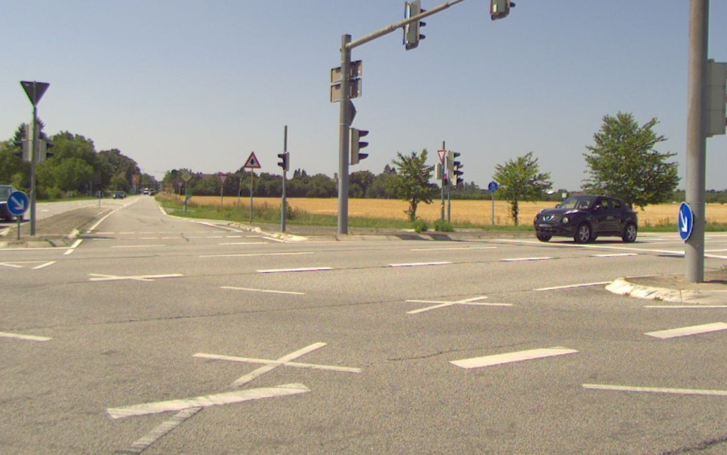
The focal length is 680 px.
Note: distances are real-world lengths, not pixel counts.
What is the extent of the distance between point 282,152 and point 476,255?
11.8 m

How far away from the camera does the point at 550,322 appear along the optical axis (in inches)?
305

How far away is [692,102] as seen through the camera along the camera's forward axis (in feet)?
35.3

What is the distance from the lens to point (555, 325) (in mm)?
7683

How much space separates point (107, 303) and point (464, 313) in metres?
4.25

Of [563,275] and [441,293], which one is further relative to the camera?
[563,275]

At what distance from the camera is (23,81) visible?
20.4 m

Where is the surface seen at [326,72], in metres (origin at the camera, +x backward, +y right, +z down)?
(-23.74, -1.30, -5.28)

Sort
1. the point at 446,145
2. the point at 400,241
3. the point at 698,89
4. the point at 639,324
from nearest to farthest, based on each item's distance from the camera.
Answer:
the point at 639,324, the point at 698,89, the point at 400,241, the point at 446,145

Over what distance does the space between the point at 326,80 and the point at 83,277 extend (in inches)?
595

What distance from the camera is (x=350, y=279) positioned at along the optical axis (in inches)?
422

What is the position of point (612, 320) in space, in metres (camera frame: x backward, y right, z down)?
(-8.07, 2.89, 1.02)

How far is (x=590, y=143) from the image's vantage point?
160ft

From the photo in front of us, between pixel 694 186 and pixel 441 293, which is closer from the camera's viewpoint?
pixel 441 293

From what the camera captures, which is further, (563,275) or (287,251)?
(287,251)

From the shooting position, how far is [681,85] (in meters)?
10.8

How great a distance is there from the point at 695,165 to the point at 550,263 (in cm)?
352

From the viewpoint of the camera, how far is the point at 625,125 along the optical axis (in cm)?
4731

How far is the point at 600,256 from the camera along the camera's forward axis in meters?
15.2

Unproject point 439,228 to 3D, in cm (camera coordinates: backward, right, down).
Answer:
(-2411, 264, 0)

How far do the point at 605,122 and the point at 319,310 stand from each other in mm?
42663

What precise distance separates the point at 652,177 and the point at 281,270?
39.7 meters

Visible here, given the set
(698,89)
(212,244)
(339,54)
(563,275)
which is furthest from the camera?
(339,54)
